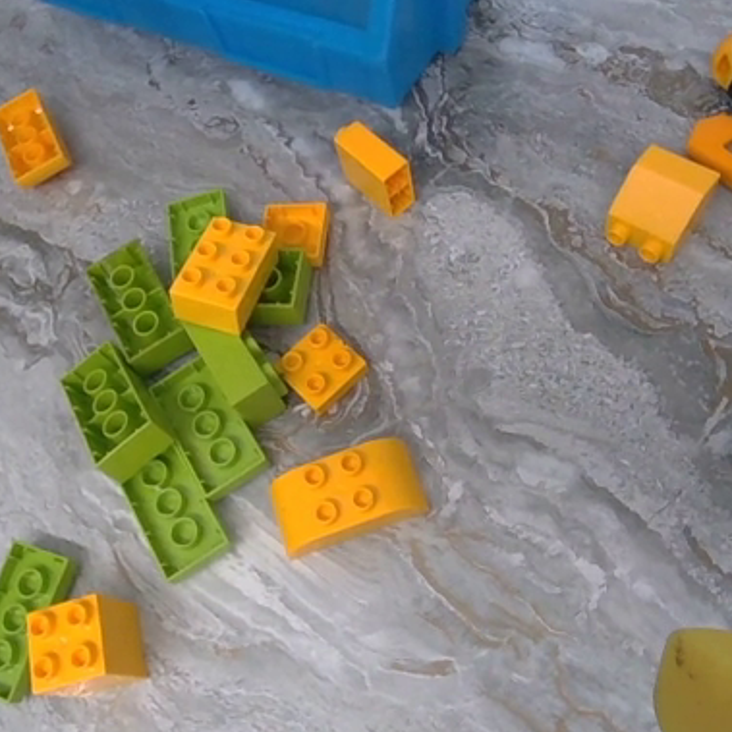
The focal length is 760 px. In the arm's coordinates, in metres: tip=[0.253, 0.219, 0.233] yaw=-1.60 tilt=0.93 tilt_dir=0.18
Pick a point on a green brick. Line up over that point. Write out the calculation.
Green brick: pixel (37, 578)
Where the gripper would land: (453, 729)
Gap right in the picture ≈ -0.177 m
Gap up in the picture ≈ 0.066 m
Picture right, in the arm's axes = (cos(yaw), sin(yaw)) = (cos(-1.60), sin(-1.60)) = (-0.029, -1.000)
Picture up, in the arm's axes = (-sin(yaw), cos(yaw)) = (1.000, -0.029)
Move = gap right * picture right + gap up * picture up = -0.177 * (-0.029, -1.000) + 0.066 * (1.000, -0.029) = (0.071, 0.175) m
Target = tip + move = (0.253, 0.219) + (0.071, 0.175) = (0.324, 0.394) m
Distance to move = sqrt(0.071^2 + 0.175^2) = 0.189 m
Lined up already (within 0.02 m)? 0.189 >= 0.02, so no
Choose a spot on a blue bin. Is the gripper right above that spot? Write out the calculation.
Blue bin: pixel (255, 24)
Where the gripper would land: (453, 729)
Gap right in the picture ≈ -0.057 m
Gap up in the picture ≈ 0.323 m
Picture right, in the arm's axes = (cos(yaw), sin(yaw)) = (cos(-1.60), sin(-1.60)) = (-0.029, -1.000)
Picture up, in the arm's axes = (-sin(yaw), cos(yaw)) = (1.000, -0.029)
Move = gap right * picture right + gap up * picture up = -0.057 * (-0.029, -1.000) + 0.323 * (1.000, -0.029) = (0.325, 0.048) m
Target = tip + move = (0.253, 0.219) + (0.325, 0.048) = (0.578, 0.267) m
Distance to move = sqrt(0.325^2 + 0.048^2) = 0.329 m
Lined up (within 0.02 m)? 0.329 >= 0.02, so no
